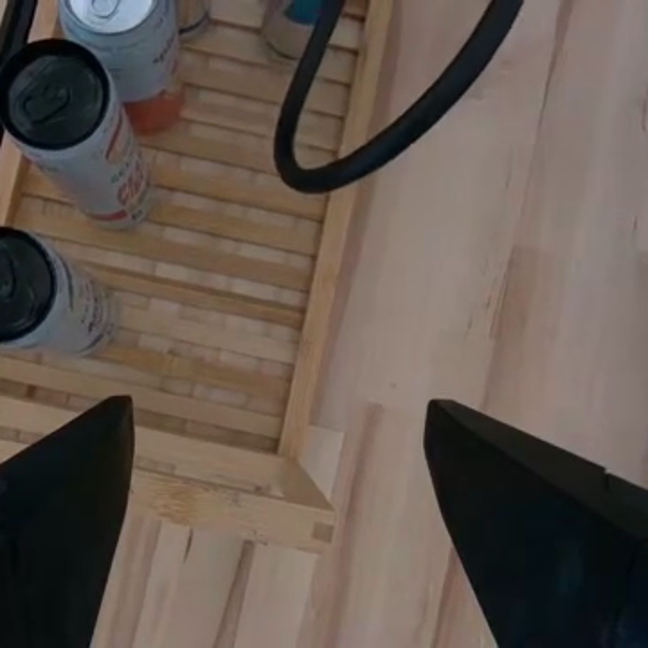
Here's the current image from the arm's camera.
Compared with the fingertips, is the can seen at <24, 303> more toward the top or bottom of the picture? top
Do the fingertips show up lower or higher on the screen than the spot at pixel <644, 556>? higher
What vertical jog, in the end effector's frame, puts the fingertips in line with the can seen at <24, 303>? 24 millimeters down
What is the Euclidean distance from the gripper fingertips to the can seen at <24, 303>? approximately 194 millimeters
